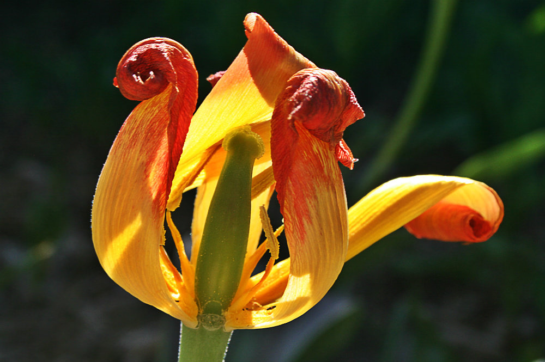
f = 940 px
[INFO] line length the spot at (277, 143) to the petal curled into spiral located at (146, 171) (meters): 0.02
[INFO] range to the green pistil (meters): 0.17
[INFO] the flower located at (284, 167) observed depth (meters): 0.16
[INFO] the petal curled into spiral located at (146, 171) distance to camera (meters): 0.16
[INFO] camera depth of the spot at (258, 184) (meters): 0.18
